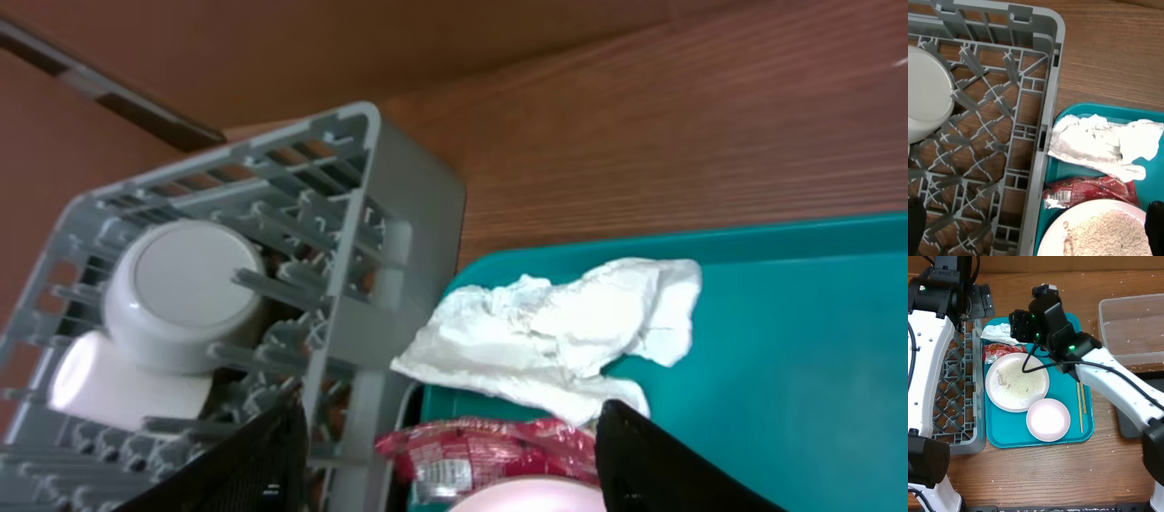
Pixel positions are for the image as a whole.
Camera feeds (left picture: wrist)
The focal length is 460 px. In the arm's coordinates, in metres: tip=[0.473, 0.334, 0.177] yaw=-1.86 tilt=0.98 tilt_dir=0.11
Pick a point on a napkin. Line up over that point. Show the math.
Napkin: at (569, 334)
Where the gripper would land: (624, 452)
Offset right in the image: about -0.015 m
Offset up in the image: about 0.058 m
Image right, in the arm's axes = (cos(yaw), sin(yaw)) = (cos(-1.86), sin(-1.86)) = (-0.285, -0.958)
Image up, in the arm's axes = (-sin(yaw), cos(yaw)) = (0.958, -0.285)
Move = offset right * image right + offset up * image up = -0.015 * (-0.285, -0.958) + 0.058 * (0.958, -0.285) = (0.060, -0.002) m
Target = tip + move = (0.473, 0.334) + (0.060, -0.002) = (0.533, 0.332) m
Distance to move = sqrt(0.060^2 + (-0.002)^2) = 0.060 m
Lined up before the move (within 0.02 m)? 0.060 >= 0.02, so no
